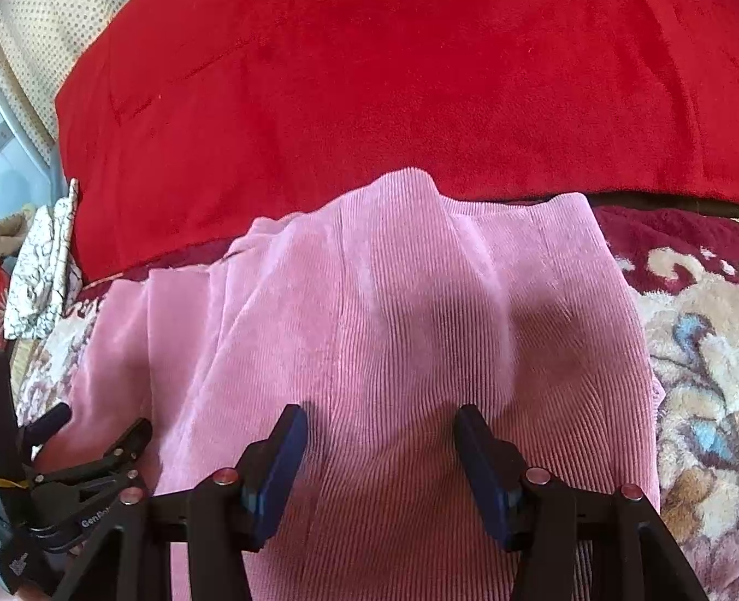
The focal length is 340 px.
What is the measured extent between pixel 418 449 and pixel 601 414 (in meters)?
0.06

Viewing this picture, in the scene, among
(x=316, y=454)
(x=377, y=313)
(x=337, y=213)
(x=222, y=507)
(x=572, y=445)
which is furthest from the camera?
(x=337, y=213)

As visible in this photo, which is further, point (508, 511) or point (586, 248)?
point (586, 248)

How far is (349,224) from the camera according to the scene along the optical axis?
0.509ft

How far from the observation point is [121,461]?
0.465 feet

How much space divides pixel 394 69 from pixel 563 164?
0.17 m

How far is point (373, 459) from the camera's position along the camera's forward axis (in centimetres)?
10.7

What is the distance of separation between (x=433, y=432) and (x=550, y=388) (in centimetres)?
4.5

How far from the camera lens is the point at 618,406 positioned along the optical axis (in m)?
0.08

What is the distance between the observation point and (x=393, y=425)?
11.3 centimetres

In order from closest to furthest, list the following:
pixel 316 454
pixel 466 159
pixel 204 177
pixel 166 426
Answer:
pixel 316 454 < pixel 166 426 < pixel 466 159 < pixel 204 177

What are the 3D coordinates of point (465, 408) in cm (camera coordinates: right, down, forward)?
(3.2, 3.6, 10.4)

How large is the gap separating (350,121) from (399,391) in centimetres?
26.9

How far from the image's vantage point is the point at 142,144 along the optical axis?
37.9 cm

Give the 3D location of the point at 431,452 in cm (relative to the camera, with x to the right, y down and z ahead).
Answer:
(2.1, 5.2, 10.5)

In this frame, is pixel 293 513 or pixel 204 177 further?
pixel 204 177

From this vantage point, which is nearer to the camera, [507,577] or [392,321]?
[507,577]

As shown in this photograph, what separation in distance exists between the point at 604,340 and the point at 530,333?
0.102ft

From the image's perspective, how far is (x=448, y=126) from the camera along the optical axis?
261 mm

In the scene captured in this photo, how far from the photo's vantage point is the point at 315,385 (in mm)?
131

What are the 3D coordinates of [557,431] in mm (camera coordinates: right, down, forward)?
(62, 42, 92)

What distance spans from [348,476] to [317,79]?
343 mm

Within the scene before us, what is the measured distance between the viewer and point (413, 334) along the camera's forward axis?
0.12m
